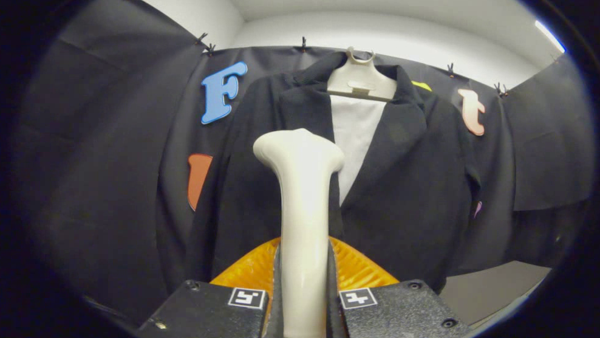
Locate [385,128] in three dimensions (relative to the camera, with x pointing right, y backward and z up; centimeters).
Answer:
(10.8, -22.7, 5.8)

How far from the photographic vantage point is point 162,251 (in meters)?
0.70

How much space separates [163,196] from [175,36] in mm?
917

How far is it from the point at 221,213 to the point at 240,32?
2161 mm

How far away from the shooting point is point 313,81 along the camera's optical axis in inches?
10.60

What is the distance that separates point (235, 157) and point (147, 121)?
71.3 cm

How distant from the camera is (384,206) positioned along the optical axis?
0.704 ft

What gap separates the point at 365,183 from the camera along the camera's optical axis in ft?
0.70

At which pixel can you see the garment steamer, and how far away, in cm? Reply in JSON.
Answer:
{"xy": [299, 223], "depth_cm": 11.9}

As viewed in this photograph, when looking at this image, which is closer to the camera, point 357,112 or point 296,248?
point 296,248

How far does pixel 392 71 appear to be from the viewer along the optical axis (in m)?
0.29

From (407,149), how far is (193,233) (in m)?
0.33

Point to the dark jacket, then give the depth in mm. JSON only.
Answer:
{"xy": [399, 193], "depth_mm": 218}

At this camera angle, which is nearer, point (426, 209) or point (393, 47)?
point (426, 209)

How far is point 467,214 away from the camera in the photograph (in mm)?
203

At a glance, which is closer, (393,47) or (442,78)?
(442,78)

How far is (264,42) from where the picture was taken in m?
1.33

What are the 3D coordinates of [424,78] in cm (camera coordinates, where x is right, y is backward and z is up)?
(60.9, -71.4, 50.6)

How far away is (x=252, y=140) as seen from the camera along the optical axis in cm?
25.2
